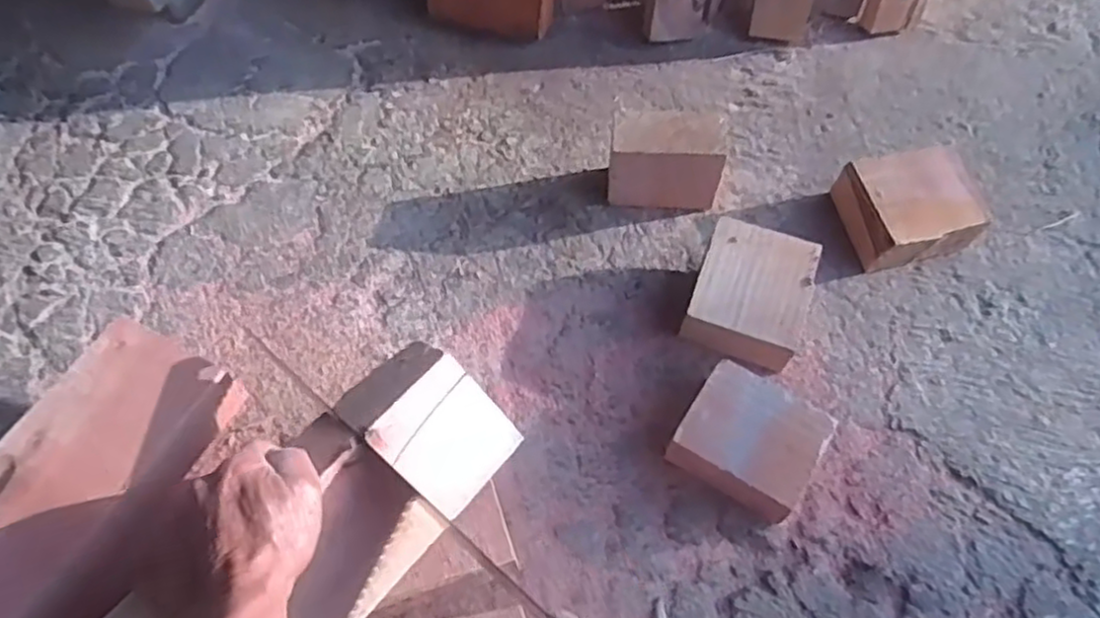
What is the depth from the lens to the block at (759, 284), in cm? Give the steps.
Edge pixels: (774, 230), (731, 357)
True size across the line of sight ≈ 13.5 cm
Size in the image = √((774 - 731)² + (357 - 230)²) = 134 px
Focal length ≈ 710 px
Distance from the camera = focal length × true size / size in the image = 710 × 13.5 / 134 = 71.5 cm
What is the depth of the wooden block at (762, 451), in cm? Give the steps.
Edge pixels: (691, 404), (811, 476)
True size across the line of sight ≈ 13.0 cm
Size in the image = √((811 - 691)² + (476 - 404)²) = 140 px
Distance from the camera = focal length × true size / size in the image = 710 × 13.0 / 140 = 65.9 cm
